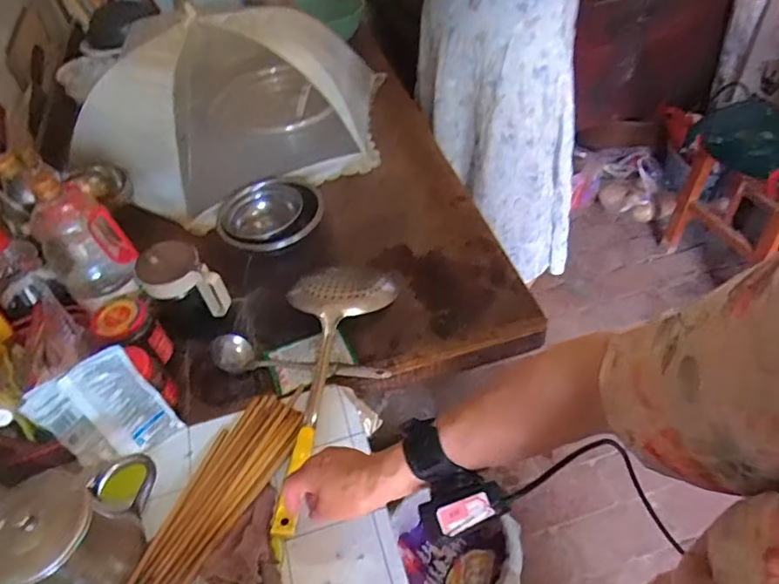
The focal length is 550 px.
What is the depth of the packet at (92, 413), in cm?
65.5
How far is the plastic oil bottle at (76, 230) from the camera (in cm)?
75.9
